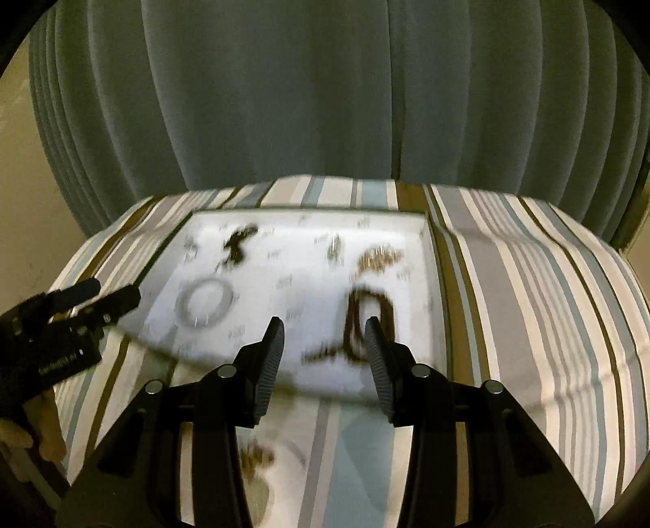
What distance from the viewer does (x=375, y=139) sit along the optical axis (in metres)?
0.56

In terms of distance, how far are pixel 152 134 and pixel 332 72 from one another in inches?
23.04

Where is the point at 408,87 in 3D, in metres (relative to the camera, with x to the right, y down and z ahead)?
(0.191, -0.404, 0.450)

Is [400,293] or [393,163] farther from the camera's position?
[393,163]

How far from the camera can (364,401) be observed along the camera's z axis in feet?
0.56

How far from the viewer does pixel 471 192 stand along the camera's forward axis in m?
0.39

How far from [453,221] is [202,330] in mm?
353

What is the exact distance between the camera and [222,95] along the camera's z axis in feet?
1.65

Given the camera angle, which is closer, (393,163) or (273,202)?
(273,202)

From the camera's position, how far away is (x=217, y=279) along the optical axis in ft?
0.90

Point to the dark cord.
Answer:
[386,318]

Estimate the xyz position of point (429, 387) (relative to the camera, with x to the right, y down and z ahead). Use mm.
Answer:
(33, 39, 68)

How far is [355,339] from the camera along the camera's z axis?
208 millimetres

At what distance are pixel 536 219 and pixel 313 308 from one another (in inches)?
16.64

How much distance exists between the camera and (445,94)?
44.9cm

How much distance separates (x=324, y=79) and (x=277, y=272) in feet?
1.56

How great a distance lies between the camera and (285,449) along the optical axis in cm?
14.7

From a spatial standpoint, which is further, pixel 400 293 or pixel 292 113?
pixel 292 113
